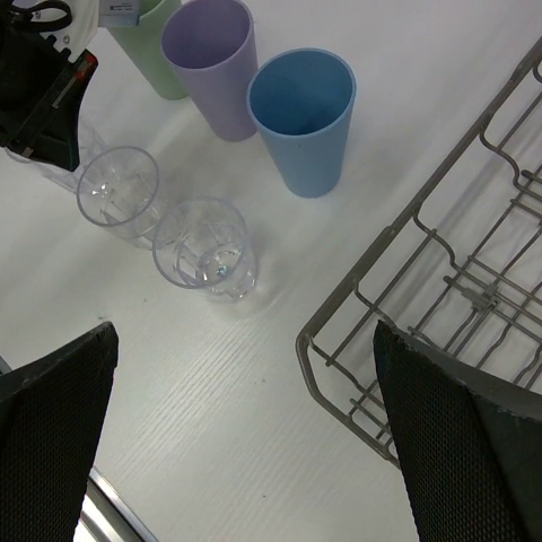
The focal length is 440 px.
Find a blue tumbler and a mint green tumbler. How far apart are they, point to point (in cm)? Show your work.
Blue tumbler: at (302, 95), depth ~ 40.1 cm
Mint green tumbler: at (139, 40), depth ~ 43.6 cm
Offset across the image ~ 17.2 cm
Depth offset = 43.6 - 40.1 = 3.5 cm
Distance = sqrt(offset across the image**2 + depth offset**2) = sqrt(17.2**2 + 3.5**2) = 17.6 cm
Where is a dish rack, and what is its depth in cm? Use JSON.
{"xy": [492, 265], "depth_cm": 39.8}
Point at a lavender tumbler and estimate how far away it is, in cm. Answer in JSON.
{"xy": [209, 38], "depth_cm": 43.7}
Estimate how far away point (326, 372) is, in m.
0.40
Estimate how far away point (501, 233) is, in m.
0.41
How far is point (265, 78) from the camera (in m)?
0.37
